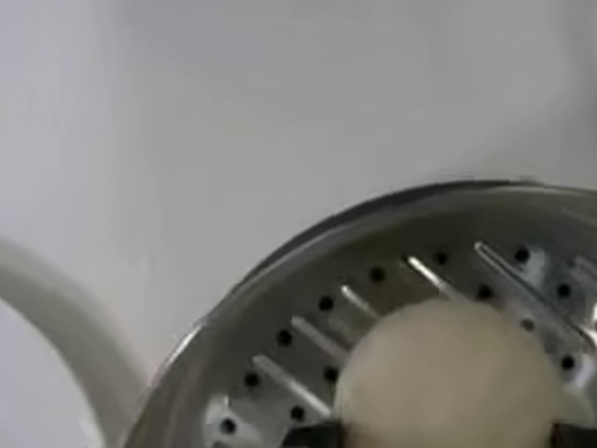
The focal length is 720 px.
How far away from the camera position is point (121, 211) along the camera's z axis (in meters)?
0.457

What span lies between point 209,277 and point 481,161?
0.599 ft

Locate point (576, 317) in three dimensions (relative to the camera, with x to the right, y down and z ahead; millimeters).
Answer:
(119, 40, 293)

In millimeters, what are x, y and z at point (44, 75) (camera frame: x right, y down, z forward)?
(-146, -86, 457)

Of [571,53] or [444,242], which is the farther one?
[571,53]

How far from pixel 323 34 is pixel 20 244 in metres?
0.222

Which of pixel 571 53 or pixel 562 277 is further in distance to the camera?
pixel 571 53

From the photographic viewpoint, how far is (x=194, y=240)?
45.5 centimetres

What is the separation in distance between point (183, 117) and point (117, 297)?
11.7 cm

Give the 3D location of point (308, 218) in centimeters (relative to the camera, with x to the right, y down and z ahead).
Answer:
(0.8, -0.3, 45.1)

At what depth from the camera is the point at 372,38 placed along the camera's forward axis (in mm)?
443

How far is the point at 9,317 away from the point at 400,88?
265 mm

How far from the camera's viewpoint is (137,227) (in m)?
0.457

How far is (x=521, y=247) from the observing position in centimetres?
29.2

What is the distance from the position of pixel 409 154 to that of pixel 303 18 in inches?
4.05

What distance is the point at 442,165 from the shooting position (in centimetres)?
44.0

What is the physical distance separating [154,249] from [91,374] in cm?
8.7

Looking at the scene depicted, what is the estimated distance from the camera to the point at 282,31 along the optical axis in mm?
446

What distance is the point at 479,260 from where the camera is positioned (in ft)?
0.961

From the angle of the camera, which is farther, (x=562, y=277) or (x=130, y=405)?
(x=130, y=405)

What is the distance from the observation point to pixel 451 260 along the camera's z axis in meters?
0.294
